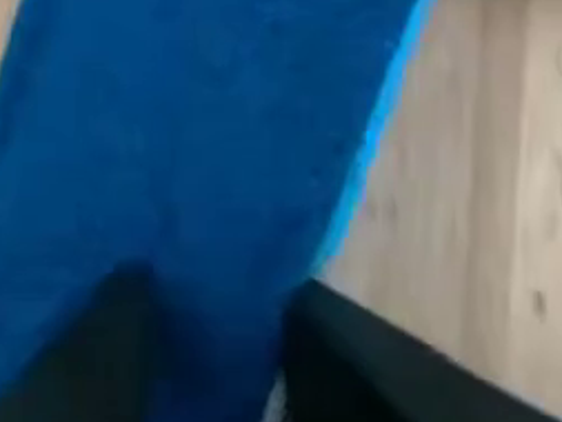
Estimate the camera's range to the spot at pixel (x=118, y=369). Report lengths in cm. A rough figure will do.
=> ~7 cm
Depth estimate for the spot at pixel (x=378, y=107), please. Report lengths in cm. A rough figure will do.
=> ~10 cm
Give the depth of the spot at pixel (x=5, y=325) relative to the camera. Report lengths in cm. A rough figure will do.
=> ~9 cm
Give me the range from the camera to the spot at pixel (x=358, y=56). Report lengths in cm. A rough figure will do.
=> ~10 cm
